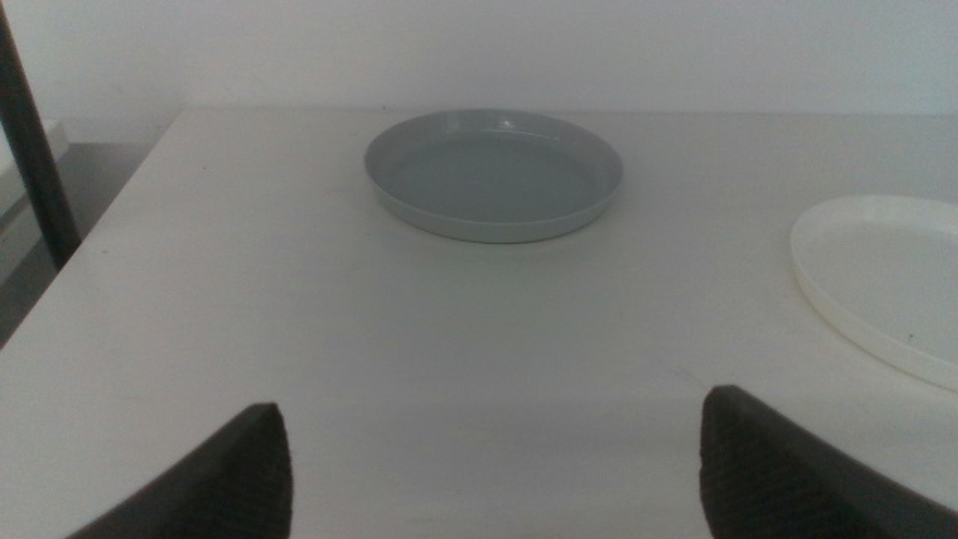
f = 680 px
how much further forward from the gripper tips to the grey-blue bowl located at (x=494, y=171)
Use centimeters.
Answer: In the gripper's forward direction, the gap from the tips to the grey-blue bowl located at (x=494, y=171) measures 42.0 cm.
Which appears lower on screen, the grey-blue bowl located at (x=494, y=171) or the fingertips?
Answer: In the picture, the fingertips appear lower than the grey-blue bowl located at (x=494, y=171).
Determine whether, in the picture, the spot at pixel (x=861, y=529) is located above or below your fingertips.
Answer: The spot at pixel (x=861, y=529) appears below the fingertips in the picture.
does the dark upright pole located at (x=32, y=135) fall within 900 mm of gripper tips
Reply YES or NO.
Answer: YES
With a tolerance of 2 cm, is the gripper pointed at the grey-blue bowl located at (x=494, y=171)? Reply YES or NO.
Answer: NO
